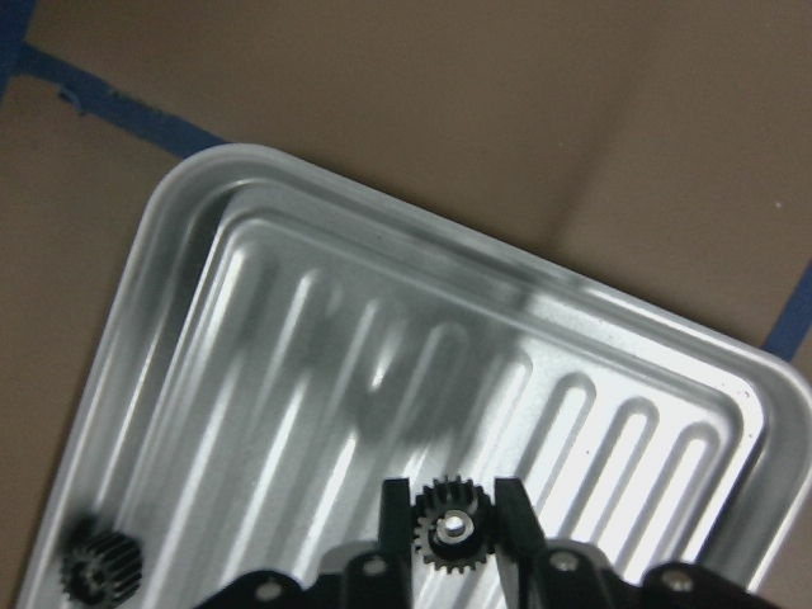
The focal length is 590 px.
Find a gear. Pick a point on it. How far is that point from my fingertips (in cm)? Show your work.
Where the fingertips would meet: pixel (451, 517), depth ~ 16.0 cm
Gear: pixel (452, 508), depth ~ 13.8 cm
Ahead = object depth - fingertip depth = 13.8 - 16.0 = -2.2 cm
Right of the fingertips ~ -0.2 cm
Down from the fingertips ~ -1.0 cm
Distance = sqrt(ahead**2 + right**2 + down**2) = sqrt((-2.2)**2 + (-0.2)**2 + (-1.0)**2) = 2.4 cm
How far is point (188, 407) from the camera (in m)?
0.177
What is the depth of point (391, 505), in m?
0.132
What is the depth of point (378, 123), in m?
0.166
